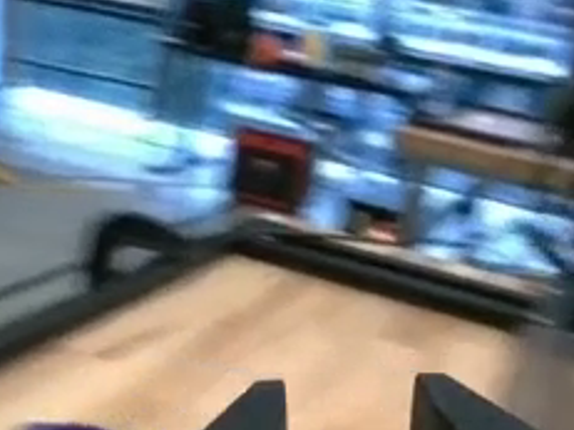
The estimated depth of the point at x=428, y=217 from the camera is 207 cm.
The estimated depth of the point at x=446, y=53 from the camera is 374 cm.
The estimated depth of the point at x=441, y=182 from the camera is 199 cm.
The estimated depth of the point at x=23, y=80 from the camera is 435 cm.
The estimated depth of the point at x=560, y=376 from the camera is 63 cm.
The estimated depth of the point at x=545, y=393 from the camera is 60 cm.
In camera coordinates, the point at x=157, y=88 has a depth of 407 cm.
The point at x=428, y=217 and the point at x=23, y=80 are 298 cm apart.
